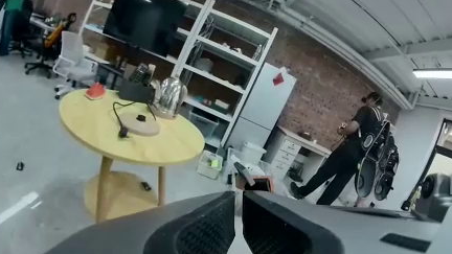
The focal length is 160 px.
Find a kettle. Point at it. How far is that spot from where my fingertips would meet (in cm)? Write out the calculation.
Where the fingertips would meet: pixel (247, 185), depth ≈ 11.0 cm
Kettle: pixel (170, 95), depth ≈ 71.4 cm
Forward = object depth - fingertip depth = 71.4 - 11.0 = 60.4 cm
Right of the fingertips ≈ -32.6 cm
Down from the fingertips ≈ -13.7 cm
Distance = √(forward² + right² + down²) = √(60.4² + (-32.6)² + (-13.7)²) = 70.0 cm
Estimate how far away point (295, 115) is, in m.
2.882
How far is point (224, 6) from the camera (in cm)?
251.6
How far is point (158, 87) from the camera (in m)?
0.664
